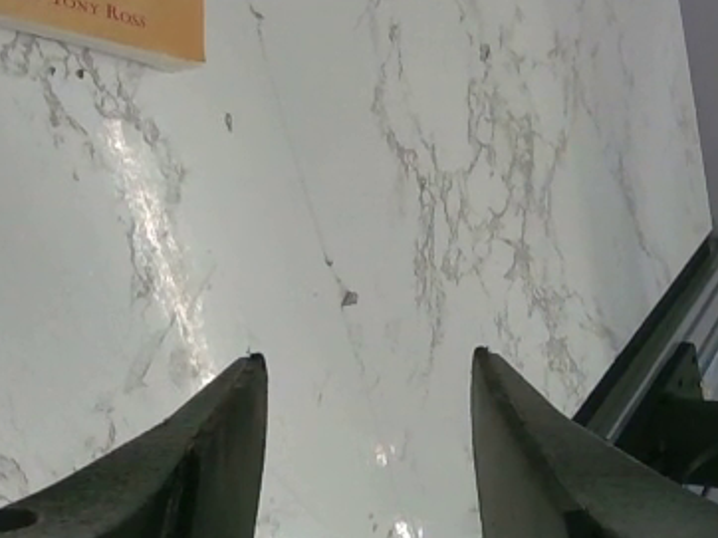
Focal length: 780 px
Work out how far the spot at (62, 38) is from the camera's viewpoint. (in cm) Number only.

22.0

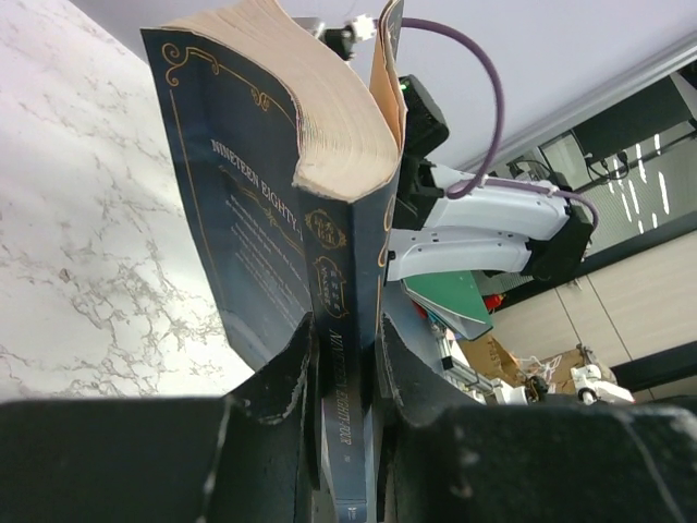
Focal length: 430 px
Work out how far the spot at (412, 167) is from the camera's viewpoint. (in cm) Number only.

43.4

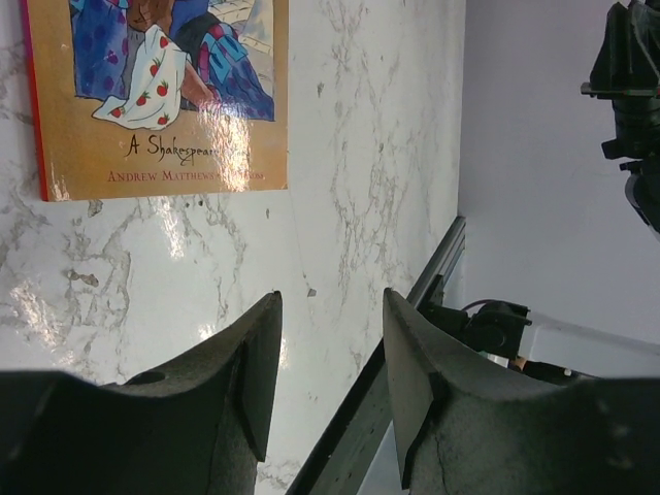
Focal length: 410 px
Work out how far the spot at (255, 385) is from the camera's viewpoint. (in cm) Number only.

9.8

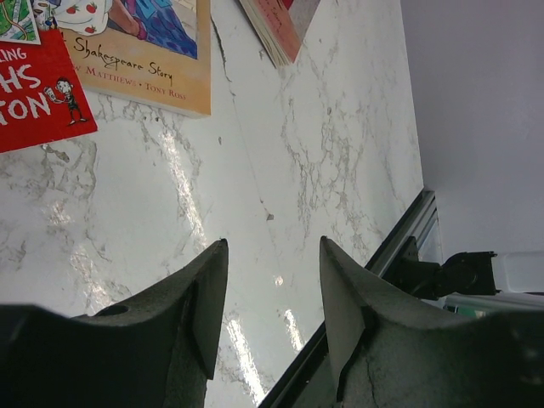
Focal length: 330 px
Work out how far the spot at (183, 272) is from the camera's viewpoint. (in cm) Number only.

10.3

